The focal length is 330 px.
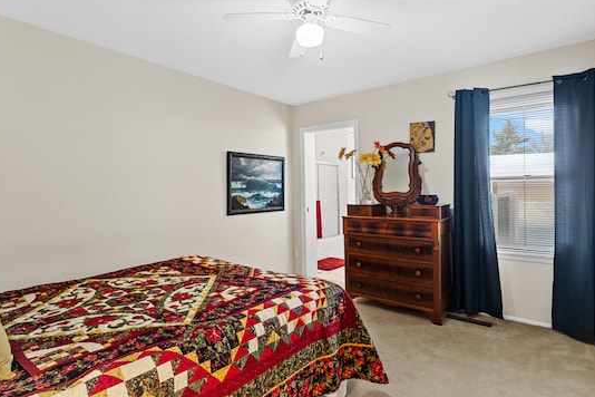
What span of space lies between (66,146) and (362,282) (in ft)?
9.87

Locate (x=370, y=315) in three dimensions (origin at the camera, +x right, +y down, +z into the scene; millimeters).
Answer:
(739, 1177, 3435)

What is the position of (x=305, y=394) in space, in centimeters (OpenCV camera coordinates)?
(4, 102, 178)

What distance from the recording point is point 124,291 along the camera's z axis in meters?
2.04

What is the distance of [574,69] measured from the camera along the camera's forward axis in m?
2.87

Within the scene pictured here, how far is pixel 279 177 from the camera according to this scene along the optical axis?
14.5 feet

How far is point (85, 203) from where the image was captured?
8.64 feet

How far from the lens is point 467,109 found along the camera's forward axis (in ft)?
10.7

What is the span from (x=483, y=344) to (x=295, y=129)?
3252mm

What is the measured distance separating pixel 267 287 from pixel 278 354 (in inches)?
17.8

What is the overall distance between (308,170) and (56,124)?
2.95 metres

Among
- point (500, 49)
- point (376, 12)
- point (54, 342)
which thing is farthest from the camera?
point (500, 49)

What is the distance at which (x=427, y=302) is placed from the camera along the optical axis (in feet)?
10.5

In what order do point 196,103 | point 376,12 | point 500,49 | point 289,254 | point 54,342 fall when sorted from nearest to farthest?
point 54,342, point 376,12, point 500,49, point 196,103, point 289,254

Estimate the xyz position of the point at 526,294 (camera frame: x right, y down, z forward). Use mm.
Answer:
(2118, 888, 3159)

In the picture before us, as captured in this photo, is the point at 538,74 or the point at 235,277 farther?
the point at 538,74

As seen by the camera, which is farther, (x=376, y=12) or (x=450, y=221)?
(x=450, y=221)

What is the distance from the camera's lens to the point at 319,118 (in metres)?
4.49

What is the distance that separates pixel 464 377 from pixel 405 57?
2614 millimetres

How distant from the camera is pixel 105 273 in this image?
272 centimetres

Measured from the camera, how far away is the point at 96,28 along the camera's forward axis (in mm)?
2405

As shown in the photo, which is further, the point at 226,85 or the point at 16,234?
the point at 226,85

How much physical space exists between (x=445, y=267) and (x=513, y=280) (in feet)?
1.99
